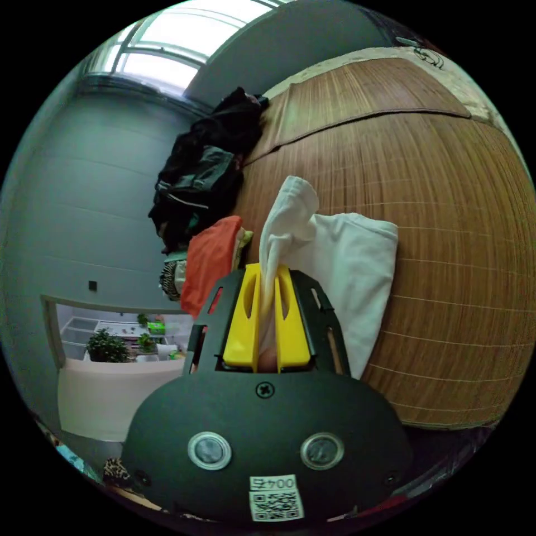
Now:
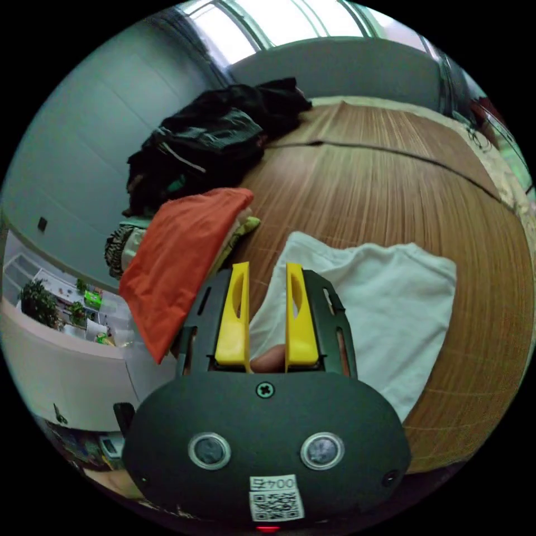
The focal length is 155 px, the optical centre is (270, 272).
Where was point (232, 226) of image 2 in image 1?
[235, 245]
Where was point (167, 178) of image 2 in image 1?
[185, 219]
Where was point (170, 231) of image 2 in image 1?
[201, 259]
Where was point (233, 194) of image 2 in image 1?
[228, 223]
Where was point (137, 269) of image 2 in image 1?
[189, 289]
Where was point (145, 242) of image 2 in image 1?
[188, 269]
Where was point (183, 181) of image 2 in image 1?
[197, 217]
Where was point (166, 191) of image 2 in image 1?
[188, 228]
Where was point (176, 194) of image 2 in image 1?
[196, 228]
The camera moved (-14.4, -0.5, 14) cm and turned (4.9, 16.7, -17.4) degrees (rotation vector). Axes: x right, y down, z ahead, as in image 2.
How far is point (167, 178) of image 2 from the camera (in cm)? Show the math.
Same point in image 1: (185, 219)
Lens distortion: too large to triangulate
Depth ≈ 48.2 cm
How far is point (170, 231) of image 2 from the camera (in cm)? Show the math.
Same point in image 1: (201, 259)
Lens distortion: too large to triangulate
Depth ≈ 35.0 cm
